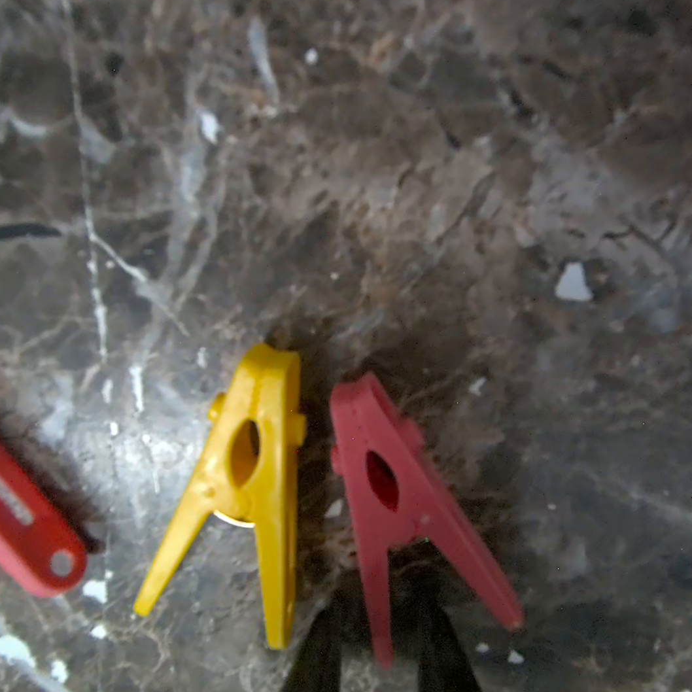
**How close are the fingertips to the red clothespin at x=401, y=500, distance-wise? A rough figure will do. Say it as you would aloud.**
Three centimetres

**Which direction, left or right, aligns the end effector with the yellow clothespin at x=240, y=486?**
Left

